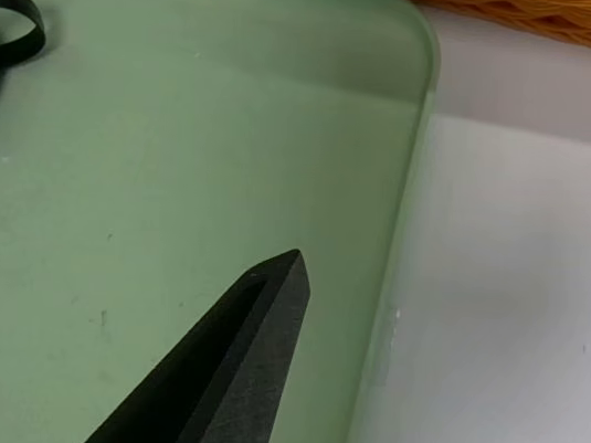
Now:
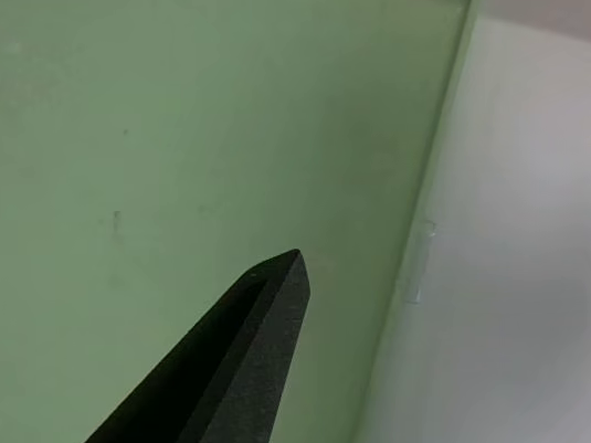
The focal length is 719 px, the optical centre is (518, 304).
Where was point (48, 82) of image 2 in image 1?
[34, 191]
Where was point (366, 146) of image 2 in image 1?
[331, 240]
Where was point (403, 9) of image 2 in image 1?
[362, 110]
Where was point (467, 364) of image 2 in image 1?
[430, 441]
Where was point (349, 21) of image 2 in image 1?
[312, 123]
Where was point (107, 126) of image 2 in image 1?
[90, 230]
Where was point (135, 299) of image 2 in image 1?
[121, 393]
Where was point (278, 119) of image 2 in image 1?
[249, 218]
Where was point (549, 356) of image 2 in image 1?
[506, 430]
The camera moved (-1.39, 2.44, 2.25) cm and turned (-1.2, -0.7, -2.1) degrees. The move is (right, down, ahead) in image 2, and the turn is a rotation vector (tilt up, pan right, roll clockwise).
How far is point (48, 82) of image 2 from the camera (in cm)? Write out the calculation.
Same point in image 1: (34, 191)
Lens distortion: too large to triangulate
Estimated depth ≈ 26.5 cm
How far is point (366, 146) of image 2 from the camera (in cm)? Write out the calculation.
Same point in image 1: (331, 240)
Lens distortion: small
Corrected for the turn = (331, 240) rotated by (1.2, 0.7, 2.1) degrees = (343, 218)
Shift in y = 218 - 146 = 72 px
Pixels from centre = 218 - 304 = -86 px
Depth = (focal length × move down - pixels from centre × move ahead) / shift = (719 × 2.44 - (-86) × 2.25) / 72 = (1754.36 - (-193.5)) / 72 = 1947.86 / 72 = 27.1 cm
